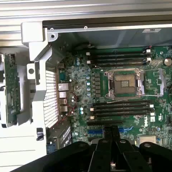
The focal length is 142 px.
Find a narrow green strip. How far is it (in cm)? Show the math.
Position in the image: (11, 88)
Edges: (11, 54), (14, 124)
Span in the image = √((14 − 11)² + (124 − 54)²) = 70 px
Physical span ≈ 16.3 cm
Depth = focal length × physical span / span in the image = 142 × 16.3 / 70 = 33.1 cm
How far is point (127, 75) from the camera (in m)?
0.356
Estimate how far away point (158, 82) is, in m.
0.358
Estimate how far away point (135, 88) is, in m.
0.356
